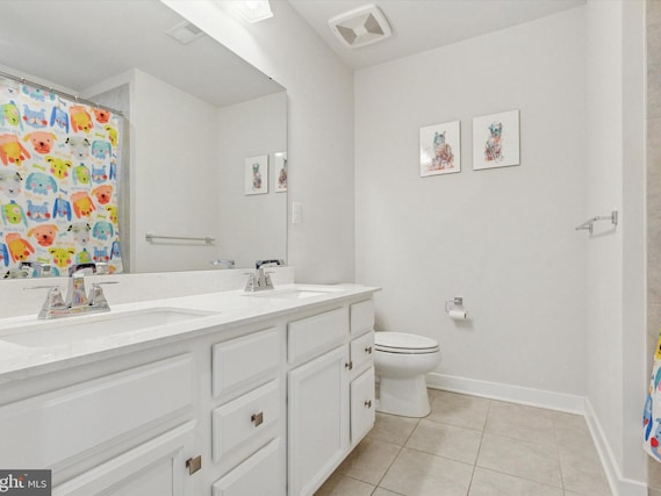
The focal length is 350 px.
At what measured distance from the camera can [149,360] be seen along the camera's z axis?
72 centimetres

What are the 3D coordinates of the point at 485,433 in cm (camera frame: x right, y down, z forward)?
(83, 99, 182)

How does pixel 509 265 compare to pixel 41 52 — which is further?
pixel 509 265

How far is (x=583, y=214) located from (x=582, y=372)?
0.94 meters

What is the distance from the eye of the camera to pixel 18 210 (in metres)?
1.00

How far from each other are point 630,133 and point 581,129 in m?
0.91

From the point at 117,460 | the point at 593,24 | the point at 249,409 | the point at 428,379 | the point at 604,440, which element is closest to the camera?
the point at 117,460

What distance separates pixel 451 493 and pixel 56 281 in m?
1.60

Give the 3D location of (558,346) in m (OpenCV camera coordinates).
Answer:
(1.40, 0.61, 2.08)

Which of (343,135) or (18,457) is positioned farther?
(343,135)

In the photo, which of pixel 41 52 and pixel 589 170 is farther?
pixel 589 170

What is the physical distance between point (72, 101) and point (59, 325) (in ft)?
2.31

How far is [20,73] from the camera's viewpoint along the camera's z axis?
1.02 m

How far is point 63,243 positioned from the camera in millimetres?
1092

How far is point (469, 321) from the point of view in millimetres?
2337

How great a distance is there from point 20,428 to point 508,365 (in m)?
2.39

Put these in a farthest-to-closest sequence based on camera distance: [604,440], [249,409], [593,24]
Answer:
[593,24] > [604,440] > [249,409]

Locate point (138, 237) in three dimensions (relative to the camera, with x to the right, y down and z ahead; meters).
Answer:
(-0.70, -0.04, 1.29)

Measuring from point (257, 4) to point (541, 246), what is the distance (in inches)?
82.4

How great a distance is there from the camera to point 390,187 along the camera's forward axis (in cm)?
264

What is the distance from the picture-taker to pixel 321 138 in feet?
7.68

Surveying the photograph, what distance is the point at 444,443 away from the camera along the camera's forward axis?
1735 millimetres

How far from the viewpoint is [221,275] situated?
1596 millimetres
